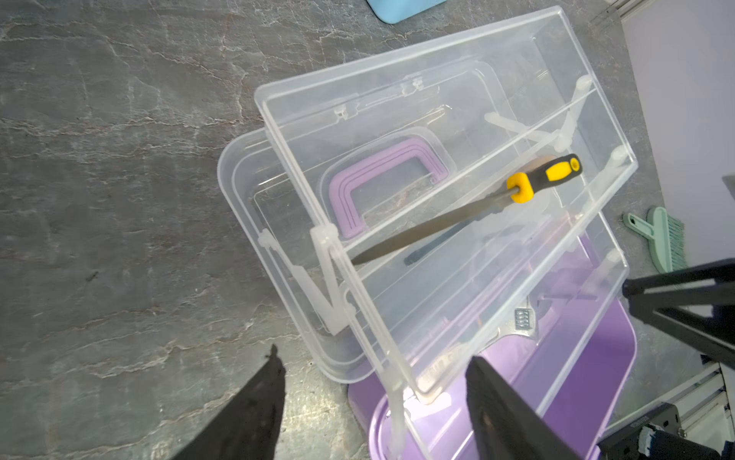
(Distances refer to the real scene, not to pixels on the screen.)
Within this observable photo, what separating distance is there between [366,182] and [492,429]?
196 mm

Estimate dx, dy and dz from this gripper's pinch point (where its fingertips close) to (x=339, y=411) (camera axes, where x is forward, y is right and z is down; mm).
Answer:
(111, -24, 88)

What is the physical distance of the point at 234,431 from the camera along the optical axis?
63 millimetres

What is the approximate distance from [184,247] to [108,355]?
7.2 centimetres

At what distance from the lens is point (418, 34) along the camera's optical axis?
312mm

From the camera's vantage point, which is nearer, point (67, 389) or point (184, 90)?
point (67, 389)

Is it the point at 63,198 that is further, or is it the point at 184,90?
the point at 184,90

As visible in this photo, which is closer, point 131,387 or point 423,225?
point 423,225

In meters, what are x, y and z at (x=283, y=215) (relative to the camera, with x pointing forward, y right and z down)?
(0.213, -0.071, -0.009)

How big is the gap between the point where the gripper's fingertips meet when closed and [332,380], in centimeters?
12.9

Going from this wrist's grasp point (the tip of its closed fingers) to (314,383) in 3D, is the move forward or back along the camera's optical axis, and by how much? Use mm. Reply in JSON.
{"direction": "forward", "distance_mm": 107}

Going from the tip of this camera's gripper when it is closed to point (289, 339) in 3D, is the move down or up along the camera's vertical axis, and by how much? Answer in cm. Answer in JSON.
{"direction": "down", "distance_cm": 3.1}

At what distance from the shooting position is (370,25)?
284 mm

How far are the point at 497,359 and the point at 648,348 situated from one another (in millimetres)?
330

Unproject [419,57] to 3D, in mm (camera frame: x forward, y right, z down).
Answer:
(146, 29, -90)

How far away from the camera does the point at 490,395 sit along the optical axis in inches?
3.02

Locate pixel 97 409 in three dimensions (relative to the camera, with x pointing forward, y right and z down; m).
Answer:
(0.154, -0.163, 0.103)

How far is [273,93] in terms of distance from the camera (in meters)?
0.094

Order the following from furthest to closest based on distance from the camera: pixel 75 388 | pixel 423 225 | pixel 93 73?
pixel 93 73 > pixel 75 388 > pixel 423 225

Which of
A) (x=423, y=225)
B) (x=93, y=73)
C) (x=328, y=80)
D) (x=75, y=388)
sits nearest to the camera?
(x=328, y=80)

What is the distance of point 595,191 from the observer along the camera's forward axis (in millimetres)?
191

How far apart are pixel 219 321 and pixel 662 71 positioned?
0.873 m

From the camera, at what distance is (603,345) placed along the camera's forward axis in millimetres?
271

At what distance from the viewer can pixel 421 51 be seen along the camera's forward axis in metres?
0.141

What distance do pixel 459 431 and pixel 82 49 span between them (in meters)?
0.417

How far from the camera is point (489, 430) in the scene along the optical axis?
78mm

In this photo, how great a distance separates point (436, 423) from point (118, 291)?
0.882 ft
